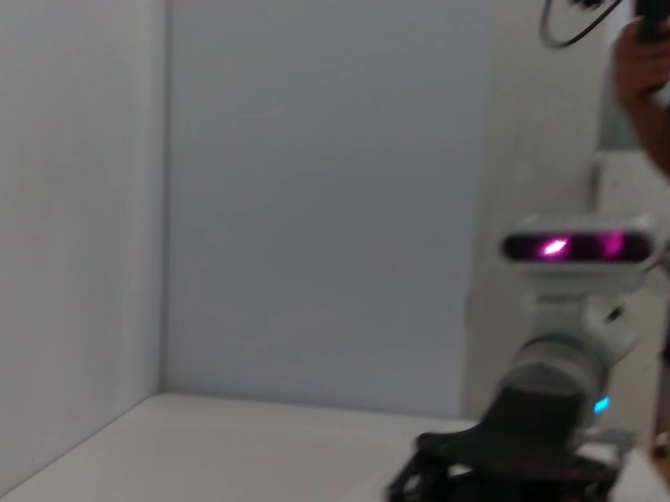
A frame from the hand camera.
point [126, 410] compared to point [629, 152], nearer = point [126, 410]
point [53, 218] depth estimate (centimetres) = 57.5
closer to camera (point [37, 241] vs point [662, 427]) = point [37, 241]
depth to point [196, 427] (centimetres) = 70.4
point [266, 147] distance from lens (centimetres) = 76.8
